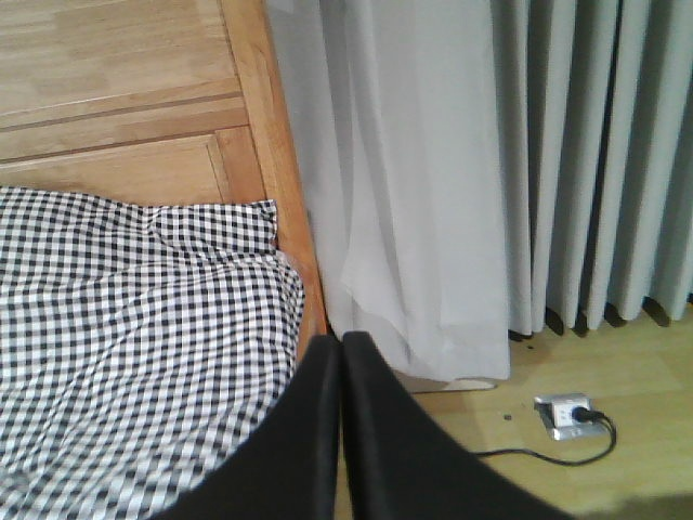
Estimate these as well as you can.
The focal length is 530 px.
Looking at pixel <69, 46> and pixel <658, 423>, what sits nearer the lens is pixel <69, 46>.
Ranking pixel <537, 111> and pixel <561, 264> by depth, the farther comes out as pixel <561, 264>.
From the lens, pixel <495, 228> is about 112.4 cm away.
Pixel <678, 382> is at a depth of 126.0 cm.
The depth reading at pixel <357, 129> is 106.6 cm.
